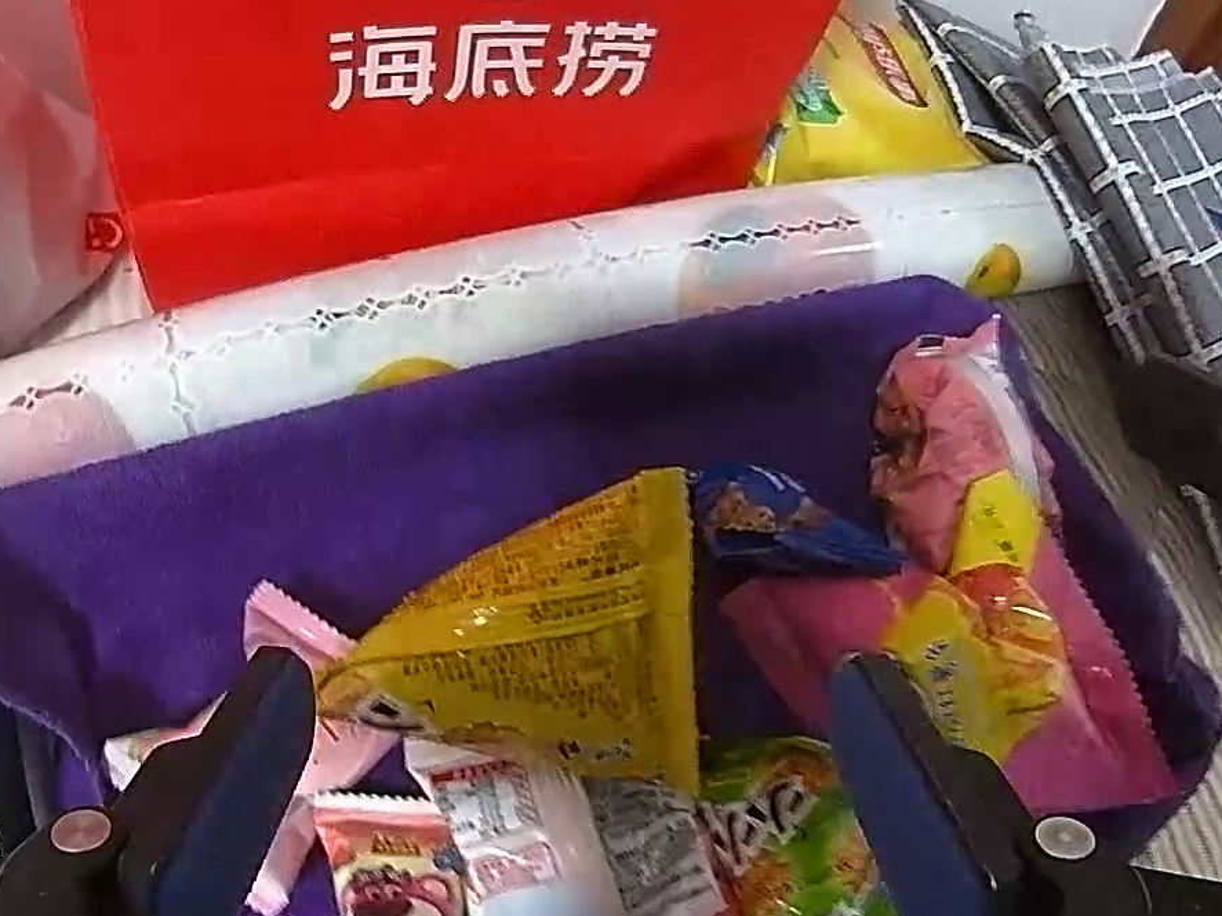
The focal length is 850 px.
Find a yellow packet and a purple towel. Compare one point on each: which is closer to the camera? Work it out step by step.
Yellow packet: pixel (552, 644), depth ≈ 16.4 cm
Purple towel: pixel (84, 595), depth ≈ 19.7 cm
Comparison: 16.4 < 19.7
Answer: yellow packet
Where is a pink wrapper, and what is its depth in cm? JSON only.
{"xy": [345, 751], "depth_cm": 18.8}
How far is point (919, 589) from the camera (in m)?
0.198
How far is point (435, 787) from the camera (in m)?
0.187
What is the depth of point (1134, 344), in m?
0.318
